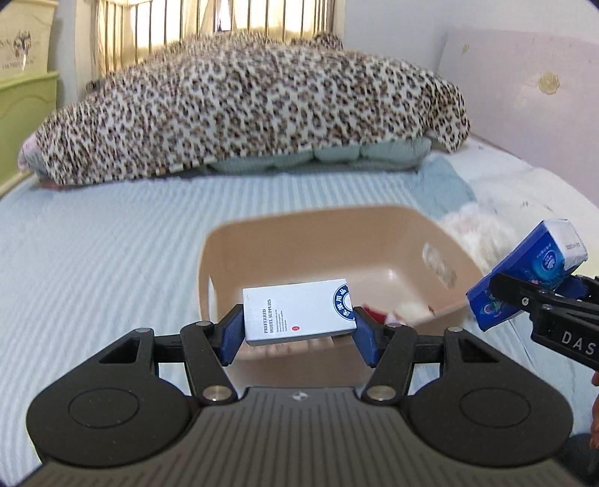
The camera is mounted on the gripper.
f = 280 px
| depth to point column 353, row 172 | 771 millimetres |
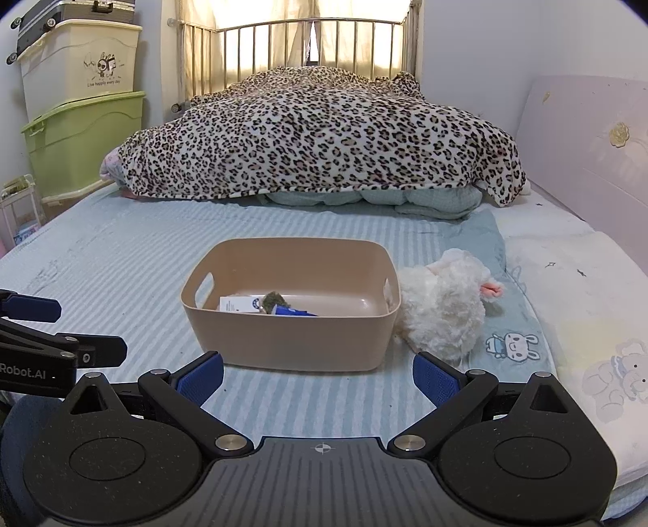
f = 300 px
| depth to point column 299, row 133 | 809 millimetres |
